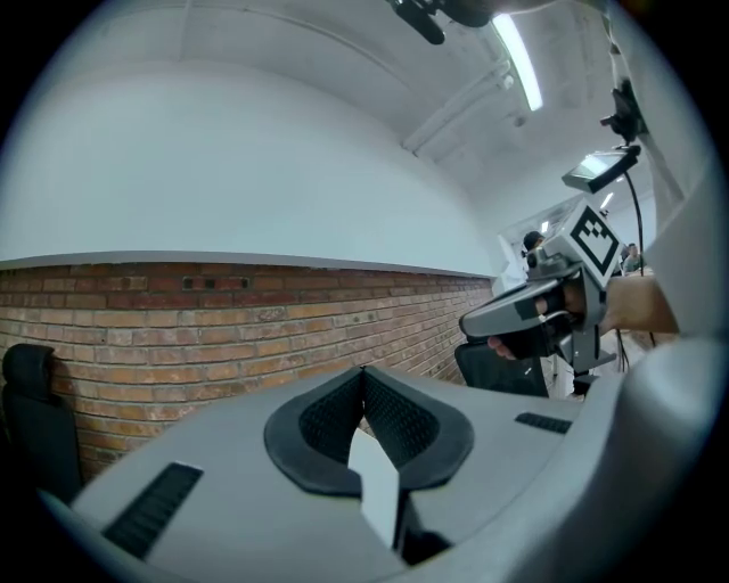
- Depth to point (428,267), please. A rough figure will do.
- Roughly 102 centimeters
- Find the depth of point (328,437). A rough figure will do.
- Roughly 7 centimeters
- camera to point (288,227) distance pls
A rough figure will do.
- Roughly 55 centimeters
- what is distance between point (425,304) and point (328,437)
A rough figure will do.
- Roughly 115 centimeters
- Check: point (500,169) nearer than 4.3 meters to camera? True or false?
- True
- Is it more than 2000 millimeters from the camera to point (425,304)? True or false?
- False
